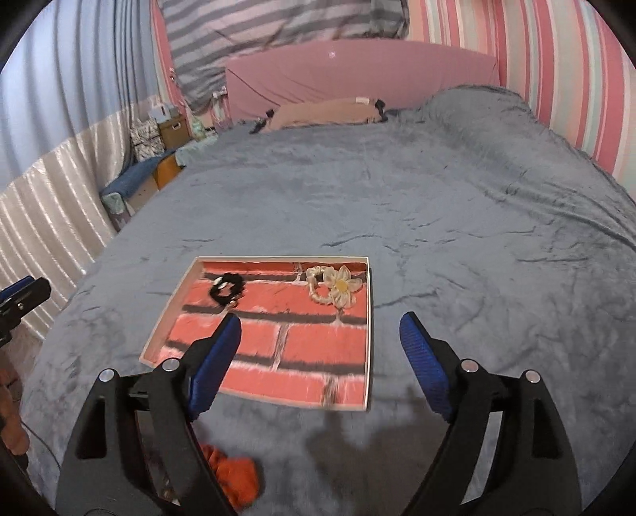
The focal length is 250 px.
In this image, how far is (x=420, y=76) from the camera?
1.208m

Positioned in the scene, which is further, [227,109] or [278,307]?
[227,109]

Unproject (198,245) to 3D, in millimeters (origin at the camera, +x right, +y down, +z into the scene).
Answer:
(-284, -16, 536)

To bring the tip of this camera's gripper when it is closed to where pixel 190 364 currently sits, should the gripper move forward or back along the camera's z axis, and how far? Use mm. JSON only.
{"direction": "back", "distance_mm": 56}

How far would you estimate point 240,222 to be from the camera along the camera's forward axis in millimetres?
585

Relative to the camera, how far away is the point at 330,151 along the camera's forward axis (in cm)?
87.3

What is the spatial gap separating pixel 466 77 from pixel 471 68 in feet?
0.334

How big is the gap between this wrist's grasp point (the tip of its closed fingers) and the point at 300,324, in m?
0.237

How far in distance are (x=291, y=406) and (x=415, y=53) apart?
6.145ft

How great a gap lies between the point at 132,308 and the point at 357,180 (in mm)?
660

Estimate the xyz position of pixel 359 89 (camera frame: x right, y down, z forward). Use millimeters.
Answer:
(270, -1083, 1350)

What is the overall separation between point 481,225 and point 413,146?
0.534m

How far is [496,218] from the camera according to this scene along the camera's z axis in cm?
46.9

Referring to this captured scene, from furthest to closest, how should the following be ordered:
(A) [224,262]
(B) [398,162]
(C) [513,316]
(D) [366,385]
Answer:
(B) [398,162] > (A) [224,262] > (C) [513,316] > (D) [366,385]

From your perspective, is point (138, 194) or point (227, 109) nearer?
point (138, 194)

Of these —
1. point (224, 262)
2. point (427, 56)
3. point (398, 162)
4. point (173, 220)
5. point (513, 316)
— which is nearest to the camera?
point (513, 316)

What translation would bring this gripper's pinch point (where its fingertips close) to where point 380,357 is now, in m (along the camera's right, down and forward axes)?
(0.082, 0.103, 0.169)

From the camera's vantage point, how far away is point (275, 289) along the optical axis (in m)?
0.412

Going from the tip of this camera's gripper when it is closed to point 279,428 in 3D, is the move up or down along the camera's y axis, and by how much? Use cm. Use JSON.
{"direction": "down", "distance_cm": 17.5}

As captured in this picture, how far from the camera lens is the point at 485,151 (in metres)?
0.662

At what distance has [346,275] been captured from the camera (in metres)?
0.385

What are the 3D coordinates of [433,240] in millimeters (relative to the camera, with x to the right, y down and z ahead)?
(230, -24, 453)

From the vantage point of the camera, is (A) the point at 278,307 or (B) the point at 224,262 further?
(B) the point at 224,262

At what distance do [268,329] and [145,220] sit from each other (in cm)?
66.7

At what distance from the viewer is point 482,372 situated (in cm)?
6.5

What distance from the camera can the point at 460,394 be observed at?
62 millimetres

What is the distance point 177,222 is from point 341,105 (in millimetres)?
1228
